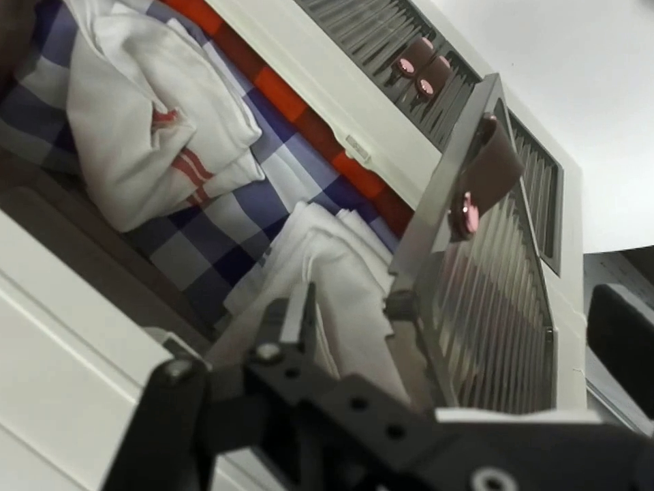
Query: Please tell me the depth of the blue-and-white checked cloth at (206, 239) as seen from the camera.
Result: 44.4 cm.
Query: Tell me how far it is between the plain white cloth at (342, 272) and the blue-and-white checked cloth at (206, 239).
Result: 15.5 cm.
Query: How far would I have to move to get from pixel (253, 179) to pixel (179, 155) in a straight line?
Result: 5.5 cm.
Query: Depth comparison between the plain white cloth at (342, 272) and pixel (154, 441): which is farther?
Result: The plain white cloth at (342, 272).
